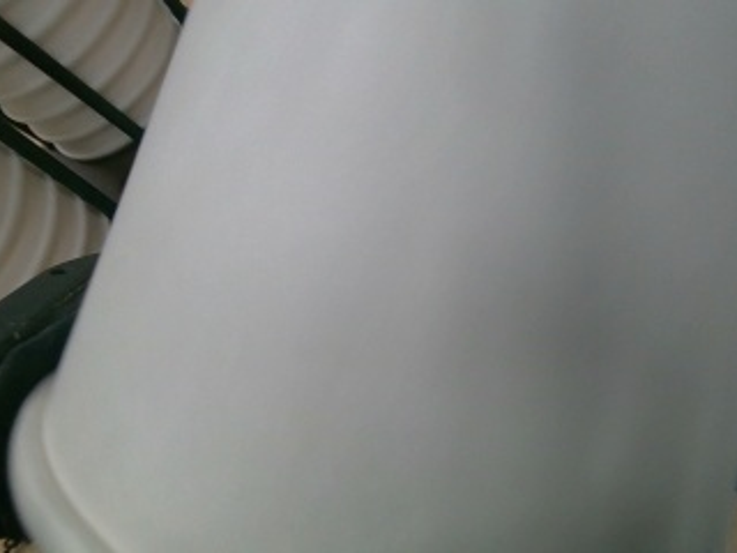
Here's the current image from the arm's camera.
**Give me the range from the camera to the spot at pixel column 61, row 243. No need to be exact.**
Estimated at 18 cm.

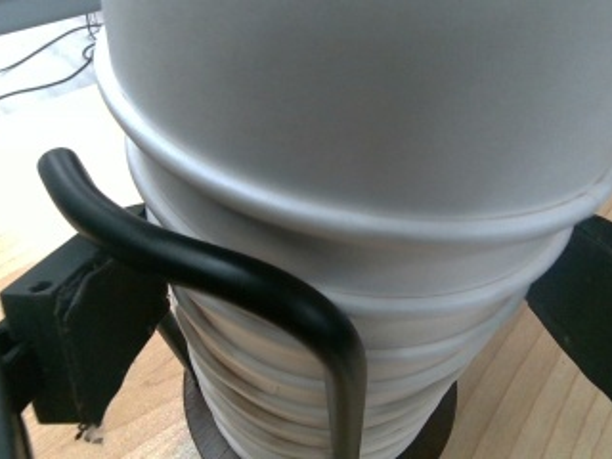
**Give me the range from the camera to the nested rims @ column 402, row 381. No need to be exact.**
Estimated at 8 cm.

